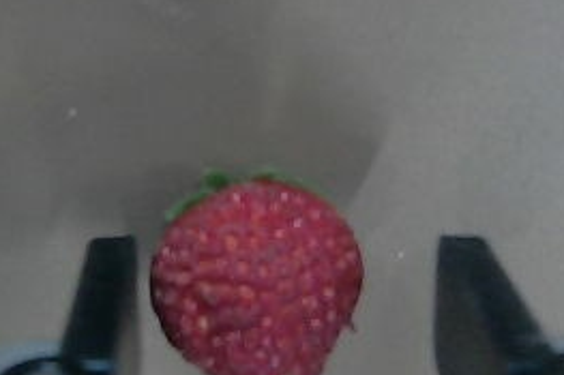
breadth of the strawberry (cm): 3.0
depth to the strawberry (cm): 13.9
